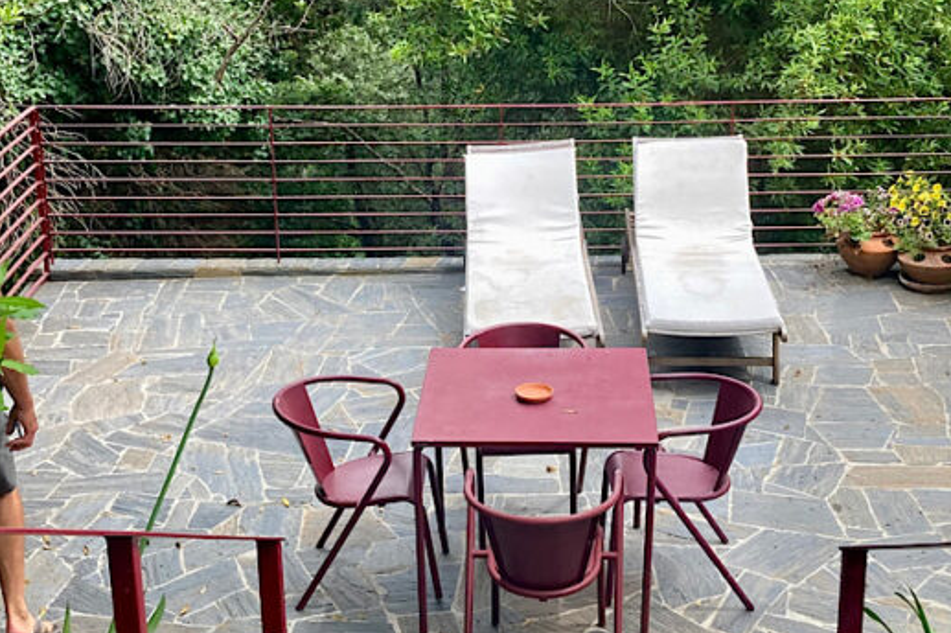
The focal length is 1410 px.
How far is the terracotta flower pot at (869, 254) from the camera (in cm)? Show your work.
Edges: (837, 252), (896, 252)
Physical size ≈ 36.6 cm
Size in pixels = 896 − 837 = 59 px
Distance = focal length × physical size ÷ size in pixels = 1410 × 36.6 ÷ 59 = 874.7 cm
